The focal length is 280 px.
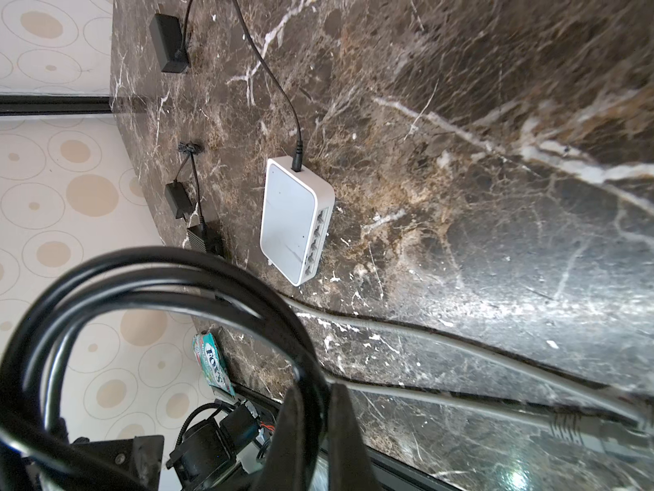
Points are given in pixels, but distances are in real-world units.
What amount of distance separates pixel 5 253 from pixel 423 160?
861 mm

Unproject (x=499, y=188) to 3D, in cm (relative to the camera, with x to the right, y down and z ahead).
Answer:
(9.2, -2.9, 15.0)

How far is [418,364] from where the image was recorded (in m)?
0.225

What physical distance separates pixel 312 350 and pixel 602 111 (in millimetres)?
147

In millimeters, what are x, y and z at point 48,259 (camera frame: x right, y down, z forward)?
(-645, 30, 615)

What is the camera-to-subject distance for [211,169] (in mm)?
381

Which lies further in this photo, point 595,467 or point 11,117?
point 11,117

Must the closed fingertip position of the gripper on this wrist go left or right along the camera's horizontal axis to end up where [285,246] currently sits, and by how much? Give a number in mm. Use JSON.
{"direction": "left", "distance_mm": 37}

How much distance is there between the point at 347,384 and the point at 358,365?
1.39 inches

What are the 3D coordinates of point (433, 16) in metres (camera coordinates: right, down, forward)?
(0.056, -0.114, 0.147)

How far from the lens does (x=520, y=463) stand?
0.189 metres

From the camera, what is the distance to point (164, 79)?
0.406 m

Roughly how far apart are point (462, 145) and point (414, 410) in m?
0.206

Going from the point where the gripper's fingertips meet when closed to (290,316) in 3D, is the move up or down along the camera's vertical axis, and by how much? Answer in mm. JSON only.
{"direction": "up", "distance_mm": 28}

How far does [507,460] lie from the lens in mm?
196

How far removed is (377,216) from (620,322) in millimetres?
136

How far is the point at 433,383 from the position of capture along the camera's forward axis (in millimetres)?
220

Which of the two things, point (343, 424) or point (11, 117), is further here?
point (11, 117)

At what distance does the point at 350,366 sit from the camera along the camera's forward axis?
29.0 cm

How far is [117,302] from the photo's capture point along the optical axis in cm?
7.7

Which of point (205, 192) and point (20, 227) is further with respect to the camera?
point (20, 227)

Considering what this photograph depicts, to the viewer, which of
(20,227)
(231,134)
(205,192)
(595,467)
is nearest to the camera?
(595,467)

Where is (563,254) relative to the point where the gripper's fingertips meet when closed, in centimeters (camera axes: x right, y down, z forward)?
(12.1, -4.5, 4.5)

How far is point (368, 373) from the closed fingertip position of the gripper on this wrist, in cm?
19.6

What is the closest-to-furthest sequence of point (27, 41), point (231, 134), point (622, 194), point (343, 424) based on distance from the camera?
1. point (343, 424)
2. point (622, 194)
3. point (231, 134)
4. point (27, 41)

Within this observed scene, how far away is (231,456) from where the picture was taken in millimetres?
462

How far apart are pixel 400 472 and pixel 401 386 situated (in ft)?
0.359
